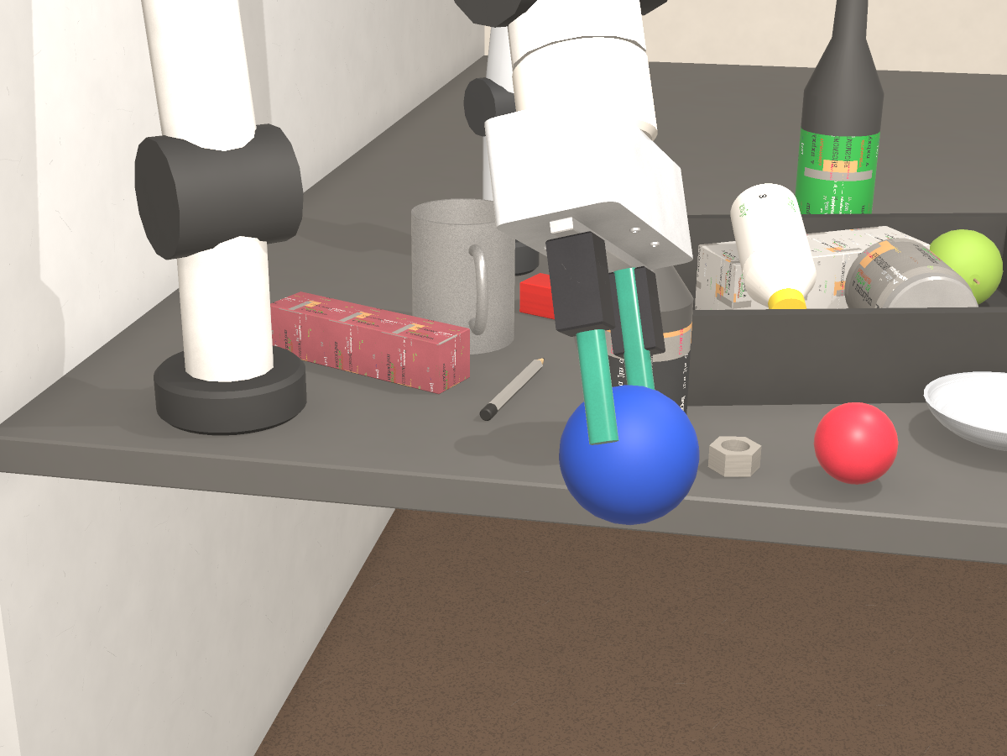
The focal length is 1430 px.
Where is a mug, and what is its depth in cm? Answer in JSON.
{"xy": [464, 270], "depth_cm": 120.4}
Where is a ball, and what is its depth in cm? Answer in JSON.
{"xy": [856, 443], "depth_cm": 96.4}
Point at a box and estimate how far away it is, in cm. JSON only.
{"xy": [372, 341], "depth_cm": 116.5}
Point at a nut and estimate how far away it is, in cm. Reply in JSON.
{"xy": [734, 456], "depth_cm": 100.0}
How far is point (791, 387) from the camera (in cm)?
112.6
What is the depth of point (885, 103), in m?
2.35
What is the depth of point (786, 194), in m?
1.25
